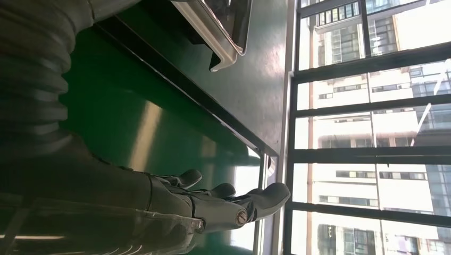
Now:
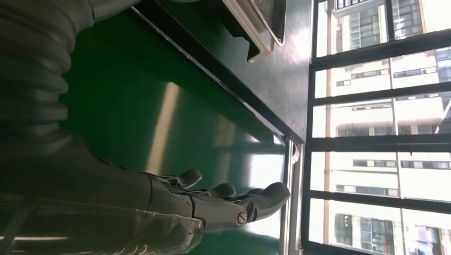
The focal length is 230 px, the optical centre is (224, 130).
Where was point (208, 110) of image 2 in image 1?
[169, 120]
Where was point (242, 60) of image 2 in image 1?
[206, 69]
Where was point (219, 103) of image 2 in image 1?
[183, 114]
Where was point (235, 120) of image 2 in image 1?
[202, 132]
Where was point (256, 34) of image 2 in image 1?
[215, 42]
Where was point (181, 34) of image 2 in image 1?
[134, 40]
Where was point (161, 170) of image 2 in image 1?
hidden
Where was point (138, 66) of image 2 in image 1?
[83, 72]
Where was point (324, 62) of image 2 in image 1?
[306, 75]
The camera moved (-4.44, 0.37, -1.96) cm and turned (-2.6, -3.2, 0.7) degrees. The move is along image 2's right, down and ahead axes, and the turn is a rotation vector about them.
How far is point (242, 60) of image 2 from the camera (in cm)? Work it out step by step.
In image 1: (206, 69)
Lens distortion: small
With the camera's turn undone = (206, 69) rotated by (2.6, 3.2, -0.7) degrees = (218, 58)
Parallax in x = 218 − 242 = -24 px
Pixels from centre = 218 − 224 = -6 px
Depth = (focal length × move right − pixels from centre × move ahead) / parallax = (230 × (-4.44) − (-6) × (-1.96)) / (-24) = (-1021.2 − 11.76) / (-24) = -1032.96 / (-24) = 43.0 cm
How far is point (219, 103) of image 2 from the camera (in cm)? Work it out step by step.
In image 1: (183, 114)
Lens distortion: small
With the camera's turn undone = (183, 114) rotated by (2.6, 3.2, -0.7) degrees = (196, 104)
Parallax in x = 196 − 219 = -23 px
Pixels from centre = 196 − 224 = -28 px
Depth = (focal length × move right − pixels from centre × move ahead) / parallax = (230 × (-4.44) − (-28) × (-1.96)) / (-23) = (-1021.2 − 54.88) / (-23) = -1076.08 / (-23) = 46.8 cm
